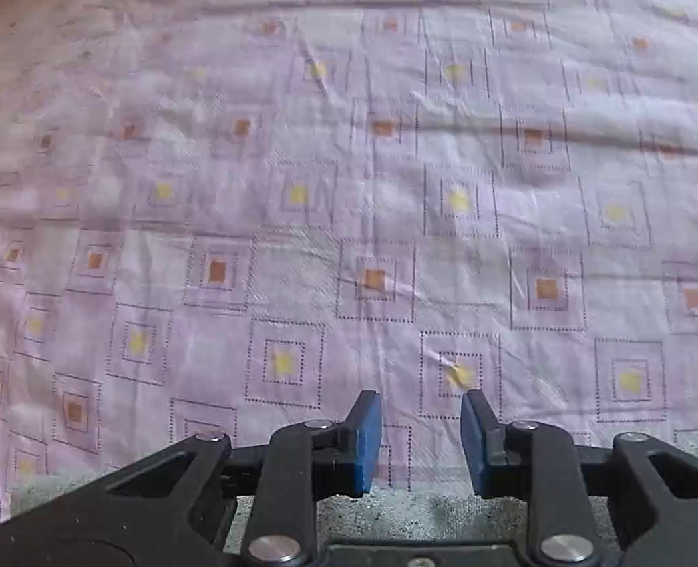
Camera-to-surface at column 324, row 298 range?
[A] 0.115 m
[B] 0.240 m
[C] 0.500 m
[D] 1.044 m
[B] 0.240 m
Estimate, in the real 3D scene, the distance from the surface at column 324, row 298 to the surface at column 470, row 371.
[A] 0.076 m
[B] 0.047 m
[A] 0.076 m
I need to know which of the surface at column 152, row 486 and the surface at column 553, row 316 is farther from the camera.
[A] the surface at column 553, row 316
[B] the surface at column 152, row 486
[A] the surface at column 553, row 316
